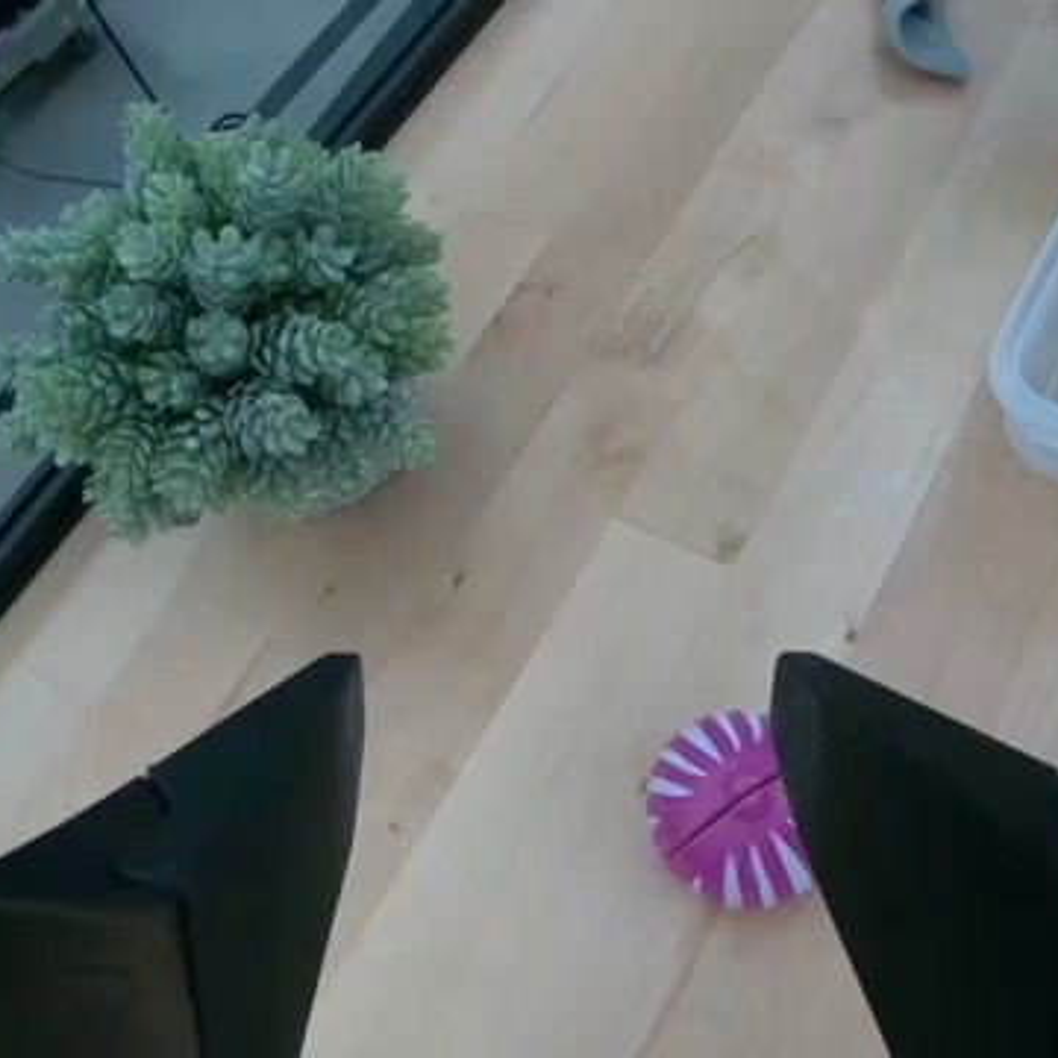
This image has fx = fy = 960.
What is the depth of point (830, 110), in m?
0.422
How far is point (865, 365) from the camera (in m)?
0.358
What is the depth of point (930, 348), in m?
0.355
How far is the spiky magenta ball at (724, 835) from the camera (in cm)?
25.7
